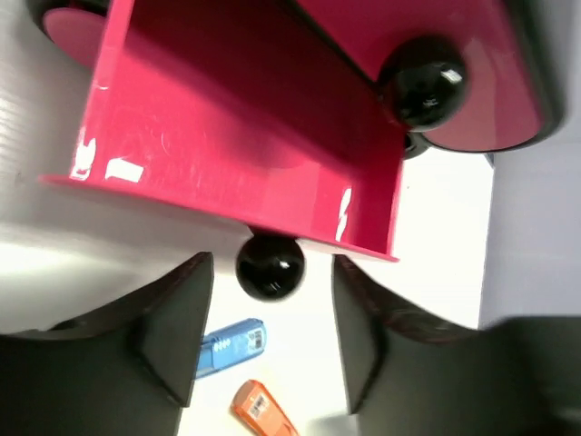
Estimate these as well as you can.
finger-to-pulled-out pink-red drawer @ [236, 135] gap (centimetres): 6.5
